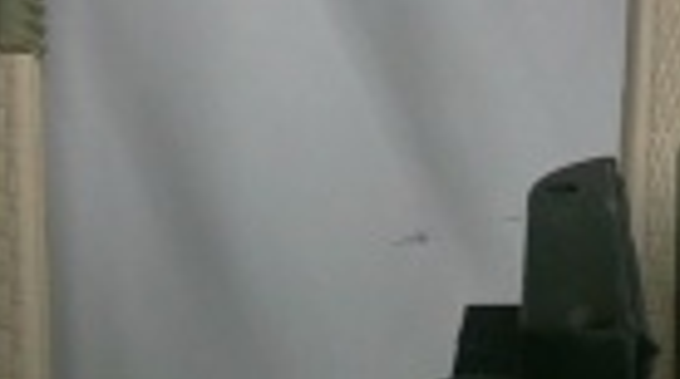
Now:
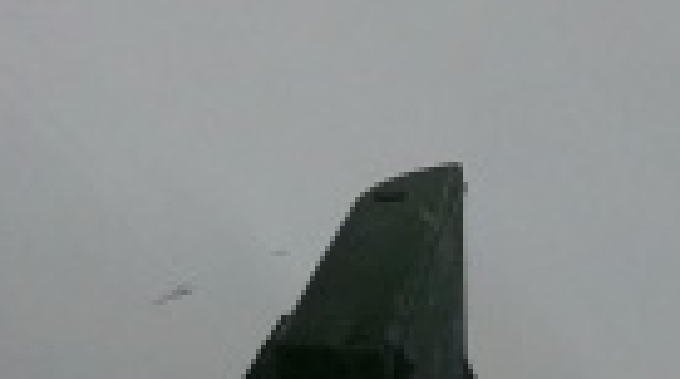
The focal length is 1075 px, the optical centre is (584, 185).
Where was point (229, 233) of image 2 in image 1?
[468, 189]
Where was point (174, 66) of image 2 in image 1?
out of view
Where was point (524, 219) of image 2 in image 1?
out of view
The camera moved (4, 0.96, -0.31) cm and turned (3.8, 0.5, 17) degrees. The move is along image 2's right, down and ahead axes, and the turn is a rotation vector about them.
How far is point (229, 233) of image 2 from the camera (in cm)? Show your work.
In image 1: (468, 189)
Lens distortion: small
Corrected for the turn = (468, 189) rotated by (-3.8, -0.5, -17) degrees = (475, 295)
Disparity in x = 475 - 229 = 246 px
Pixels from centre = 475 - 584 = -109 px
Depth = (focal length * move right - pixels from centre * move ahead) / disparity = (1075 * 4 - (-109) * (-0.31)) / 246 = (4300 - 33.79) / 246 = 4266.21 / 246 = 17.3 cm
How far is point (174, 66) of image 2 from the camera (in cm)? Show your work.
In image 1: out of view, so can't triangulate
Depth ≈ 18.6 cm
